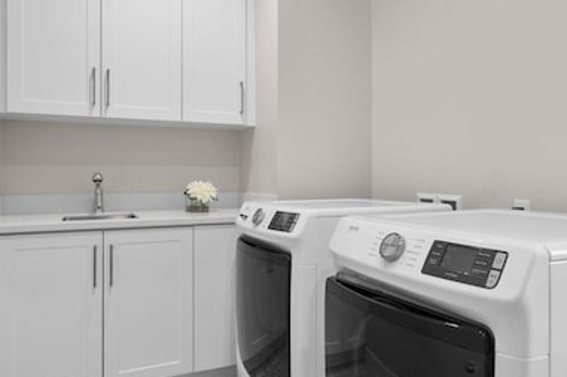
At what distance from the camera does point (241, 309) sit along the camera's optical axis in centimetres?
208

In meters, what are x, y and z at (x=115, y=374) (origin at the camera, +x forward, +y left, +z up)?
(2.27, 0.82, -0.90)

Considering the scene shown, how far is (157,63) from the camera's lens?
258 centimetres

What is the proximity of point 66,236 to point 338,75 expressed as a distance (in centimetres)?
171

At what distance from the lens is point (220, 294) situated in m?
2.50

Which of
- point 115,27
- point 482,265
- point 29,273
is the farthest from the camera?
point 115,27

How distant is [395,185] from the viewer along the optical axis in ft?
8.35

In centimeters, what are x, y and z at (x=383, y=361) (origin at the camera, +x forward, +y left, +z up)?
(112, -24, -42)

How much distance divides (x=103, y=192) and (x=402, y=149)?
179 cm

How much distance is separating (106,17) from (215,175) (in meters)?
1.15

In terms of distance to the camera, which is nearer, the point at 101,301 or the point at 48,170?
the point at 101,301

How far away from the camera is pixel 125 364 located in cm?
229

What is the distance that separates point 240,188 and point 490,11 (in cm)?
184

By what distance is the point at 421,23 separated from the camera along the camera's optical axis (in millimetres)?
2315

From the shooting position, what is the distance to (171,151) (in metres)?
2.95

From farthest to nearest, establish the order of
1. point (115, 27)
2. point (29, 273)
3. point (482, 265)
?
point (115, 27)
point (29, 273)
point (482, 265)

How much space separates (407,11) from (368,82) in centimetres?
48

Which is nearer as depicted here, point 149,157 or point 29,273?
point 29,273

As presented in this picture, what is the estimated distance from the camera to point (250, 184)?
291 centimetres

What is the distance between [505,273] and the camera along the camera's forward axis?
0.83 m

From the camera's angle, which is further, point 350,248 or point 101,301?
point 101,301

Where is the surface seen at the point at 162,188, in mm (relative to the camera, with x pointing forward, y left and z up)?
(2924, 772, 5)

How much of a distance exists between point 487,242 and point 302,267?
806 millimetres
